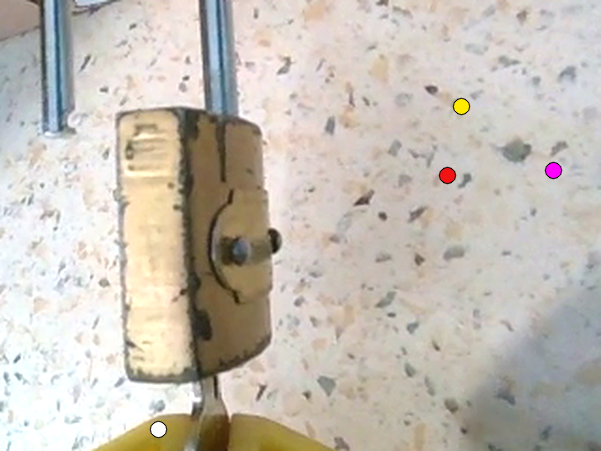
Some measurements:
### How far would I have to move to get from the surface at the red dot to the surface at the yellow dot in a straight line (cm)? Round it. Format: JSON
{"value_cm": 1}

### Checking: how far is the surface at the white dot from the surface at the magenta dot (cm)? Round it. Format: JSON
{"value_cm": 6}

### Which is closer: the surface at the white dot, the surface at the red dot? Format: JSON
{"value": "surface at the white dot"}

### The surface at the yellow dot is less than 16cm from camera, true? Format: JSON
{"value": true}

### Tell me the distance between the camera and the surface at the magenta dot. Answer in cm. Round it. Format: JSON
{"value_cm": 10}

